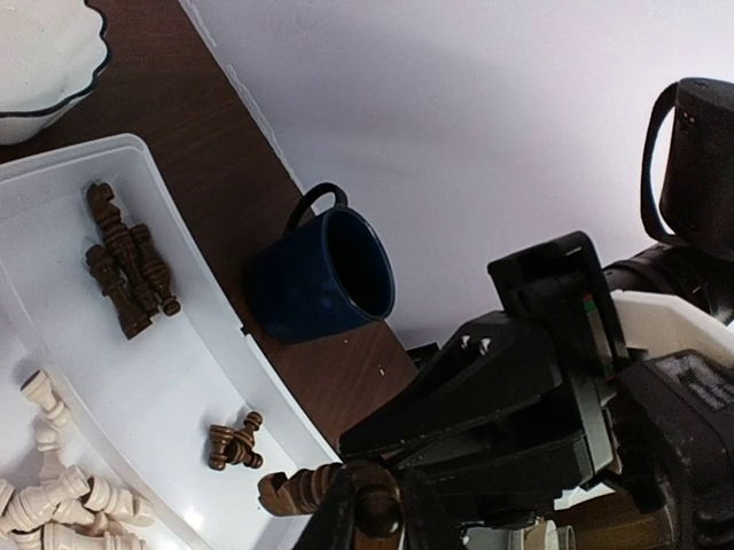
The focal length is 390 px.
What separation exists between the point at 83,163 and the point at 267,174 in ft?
0.688

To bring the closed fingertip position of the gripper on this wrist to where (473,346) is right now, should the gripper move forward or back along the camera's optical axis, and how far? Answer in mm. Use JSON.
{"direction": "forward", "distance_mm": 49}

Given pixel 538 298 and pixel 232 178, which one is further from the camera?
pixel 232 178

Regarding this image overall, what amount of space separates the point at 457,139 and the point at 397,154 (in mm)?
69

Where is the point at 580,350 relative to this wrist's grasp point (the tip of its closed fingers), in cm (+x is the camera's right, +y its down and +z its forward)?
(6.2, -3.3, 1.4)

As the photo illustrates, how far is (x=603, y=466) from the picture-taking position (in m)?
0.107

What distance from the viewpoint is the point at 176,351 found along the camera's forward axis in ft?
0.689

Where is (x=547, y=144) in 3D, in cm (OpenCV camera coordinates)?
(18.5, -15.3, 37.2)

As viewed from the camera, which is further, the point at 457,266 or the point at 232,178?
the point at 457,266

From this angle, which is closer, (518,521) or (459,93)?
(518,521)

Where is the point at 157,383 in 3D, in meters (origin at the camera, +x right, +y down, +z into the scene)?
(-0.126, 0.056, 0.192)

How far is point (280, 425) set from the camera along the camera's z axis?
243mm

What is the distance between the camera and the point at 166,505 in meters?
0.143

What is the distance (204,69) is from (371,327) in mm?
328

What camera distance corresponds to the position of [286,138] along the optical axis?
1.405 feet

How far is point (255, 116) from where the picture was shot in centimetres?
40.9

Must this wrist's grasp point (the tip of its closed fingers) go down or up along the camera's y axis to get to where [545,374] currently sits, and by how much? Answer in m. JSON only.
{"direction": "up", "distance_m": 0.027}

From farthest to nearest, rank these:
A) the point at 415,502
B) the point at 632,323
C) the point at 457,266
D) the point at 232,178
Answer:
1. the point at 457,266
2. the point at 232,178
3. the point at 632,323
4. the point at 415,502

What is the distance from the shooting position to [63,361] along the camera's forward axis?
0.147m

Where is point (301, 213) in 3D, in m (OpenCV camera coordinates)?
(-0.065, -0.061, 0.320)

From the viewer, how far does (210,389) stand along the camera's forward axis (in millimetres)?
224

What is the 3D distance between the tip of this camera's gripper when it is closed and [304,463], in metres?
0.187

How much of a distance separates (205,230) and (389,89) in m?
0.246

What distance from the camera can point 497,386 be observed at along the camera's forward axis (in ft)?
0.361

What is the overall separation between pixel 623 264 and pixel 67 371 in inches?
10.50

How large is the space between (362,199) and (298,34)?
21.0 cm

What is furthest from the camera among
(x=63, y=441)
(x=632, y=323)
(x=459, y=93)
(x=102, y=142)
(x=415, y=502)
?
(x=459, y=93)
